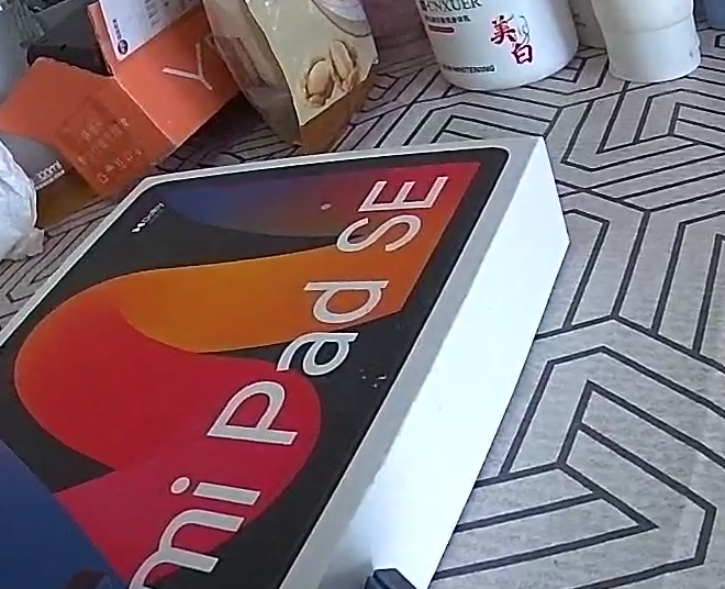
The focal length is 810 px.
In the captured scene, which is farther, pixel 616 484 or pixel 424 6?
pixel 424 6

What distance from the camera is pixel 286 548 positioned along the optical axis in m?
0.16

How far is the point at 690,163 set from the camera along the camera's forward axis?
0.979 ft

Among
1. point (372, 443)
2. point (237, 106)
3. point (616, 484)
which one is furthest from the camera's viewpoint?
point (237, 106)

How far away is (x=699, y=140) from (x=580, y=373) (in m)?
0.14

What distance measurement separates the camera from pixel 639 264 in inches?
10.22

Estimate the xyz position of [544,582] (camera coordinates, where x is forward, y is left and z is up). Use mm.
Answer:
(178, -44, -65)

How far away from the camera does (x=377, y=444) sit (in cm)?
17.3

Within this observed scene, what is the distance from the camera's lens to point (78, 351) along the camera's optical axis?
25.0 cm

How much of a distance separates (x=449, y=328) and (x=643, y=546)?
0.07 m

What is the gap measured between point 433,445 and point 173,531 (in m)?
0.06

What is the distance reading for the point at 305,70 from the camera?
376 mm

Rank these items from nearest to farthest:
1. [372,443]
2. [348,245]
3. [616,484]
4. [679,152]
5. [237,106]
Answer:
[372,443], [616,484], [348,245], [679,152], [237,106]

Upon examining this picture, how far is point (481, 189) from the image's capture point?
9.64 inches

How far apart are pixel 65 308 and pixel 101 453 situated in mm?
89

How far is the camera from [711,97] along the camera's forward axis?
0.33 metres

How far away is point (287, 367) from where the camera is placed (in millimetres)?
206

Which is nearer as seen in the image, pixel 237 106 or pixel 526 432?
pixel 526 432

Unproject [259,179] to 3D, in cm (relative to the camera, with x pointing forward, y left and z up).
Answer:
(30.5, 3.8, 4.3)

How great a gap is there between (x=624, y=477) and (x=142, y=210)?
0.21 meters

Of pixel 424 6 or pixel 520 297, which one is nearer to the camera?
pixel 520 297

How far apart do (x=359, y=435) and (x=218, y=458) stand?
0.04m

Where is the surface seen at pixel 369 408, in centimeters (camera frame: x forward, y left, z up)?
(18.3, -0.2, -2.5)
